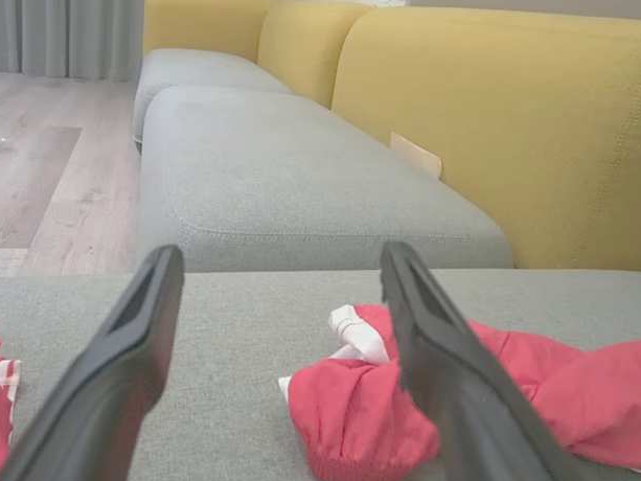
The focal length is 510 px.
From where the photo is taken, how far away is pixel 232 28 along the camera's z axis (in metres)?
2.69

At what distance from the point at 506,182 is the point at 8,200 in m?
1.31

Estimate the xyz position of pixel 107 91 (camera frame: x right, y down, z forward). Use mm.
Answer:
(-1342, -940, 3077)

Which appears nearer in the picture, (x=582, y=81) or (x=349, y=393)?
(x=349, y=393)

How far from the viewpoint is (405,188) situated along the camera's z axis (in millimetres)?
879

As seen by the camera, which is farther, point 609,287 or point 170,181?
point 170,181

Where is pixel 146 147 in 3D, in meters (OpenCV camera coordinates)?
(-0.398, -0.213, 1.137)

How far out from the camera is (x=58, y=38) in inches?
125.01

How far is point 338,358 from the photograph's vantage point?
13.44 inches

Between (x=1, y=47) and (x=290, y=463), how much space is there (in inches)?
147.23

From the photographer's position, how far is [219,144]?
93.7 centimetres

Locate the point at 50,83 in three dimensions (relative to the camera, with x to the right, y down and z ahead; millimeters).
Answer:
(-1711, -1000, 3061)

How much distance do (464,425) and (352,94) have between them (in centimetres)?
155.4

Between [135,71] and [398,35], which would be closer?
[398,35]

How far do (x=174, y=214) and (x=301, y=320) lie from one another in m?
0.36

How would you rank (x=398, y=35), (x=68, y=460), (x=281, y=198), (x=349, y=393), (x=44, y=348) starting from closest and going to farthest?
(x=68, y=460) → (x=349, y=393) → (x=44, y=348) → (x=281, y=198) → (x=398, y=35)

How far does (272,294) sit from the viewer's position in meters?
0.46

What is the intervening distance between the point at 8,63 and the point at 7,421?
3.71 m

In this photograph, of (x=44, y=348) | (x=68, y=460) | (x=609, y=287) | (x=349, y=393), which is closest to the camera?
(x=68, y=460)

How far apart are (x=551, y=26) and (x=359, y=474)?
87.8 cm

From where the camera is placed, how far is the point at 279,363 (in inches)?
14.07

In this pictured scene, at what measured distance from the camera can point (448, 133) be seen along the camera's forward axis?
1.08 metres

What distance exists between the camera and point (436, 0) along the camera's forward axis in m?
1.71
